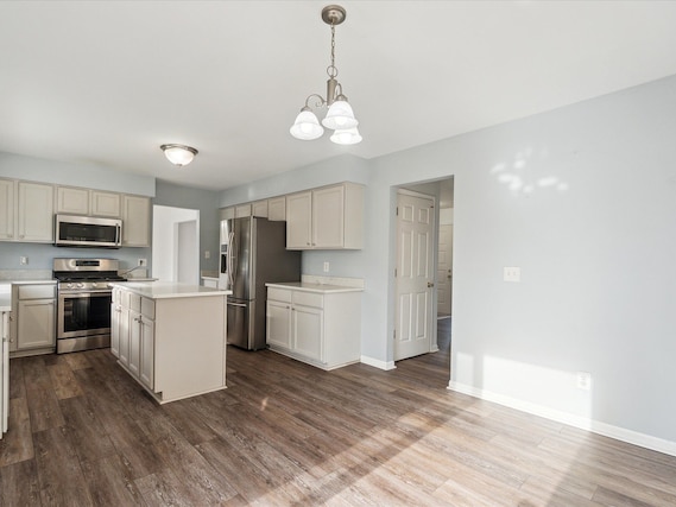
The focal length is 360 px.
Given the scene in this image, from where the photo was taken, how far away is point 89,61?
221 cm

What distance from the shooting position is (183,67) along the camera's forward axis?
228cm

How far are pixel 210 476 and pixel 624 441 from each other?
276 cm

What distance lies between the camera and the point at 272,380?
356 centimetres

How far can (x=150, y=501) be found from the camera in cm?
176

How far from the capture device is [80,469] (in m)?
2.00

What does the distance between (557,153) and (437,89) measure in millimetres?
1142

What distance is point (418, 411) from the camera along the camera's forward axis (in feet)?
9.69

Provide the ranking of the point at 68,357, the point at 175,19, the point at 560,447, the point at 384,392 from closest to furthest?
1. the point at 175,19
2. the point at 560,447
3. the point at 384,392
4. the point at 68,357

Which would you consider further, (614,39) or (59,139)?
(59,139)

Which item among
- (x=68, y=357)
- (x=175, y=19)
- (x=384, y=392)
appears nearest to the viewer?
(x=175, y=19)

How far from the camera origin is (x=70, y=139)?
366 centimetres

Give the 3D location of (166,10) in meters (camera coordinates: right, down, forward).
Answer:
(-0.86, -1.22, 1.75)

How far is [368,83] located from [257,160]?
2.32m

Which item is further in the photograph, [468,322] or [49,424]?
[468,322]

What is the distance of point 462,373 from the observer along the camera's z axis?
3431 millimetres

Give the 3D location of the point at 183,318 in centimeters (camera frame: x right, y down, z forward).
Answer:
(-136, 57, 306)

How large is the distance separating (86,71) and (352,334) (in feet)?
11.3

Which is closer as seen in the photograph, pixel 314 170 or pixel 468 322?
pixel 468 322

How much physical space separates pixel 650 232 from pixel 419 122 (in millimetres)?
1859

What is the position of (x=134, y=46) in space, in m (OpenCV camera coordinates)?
(-1.21, -1.22, 2.06)

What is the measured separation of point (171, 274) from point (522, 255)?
7300mm

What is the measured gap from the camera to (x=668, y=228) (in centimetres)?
245
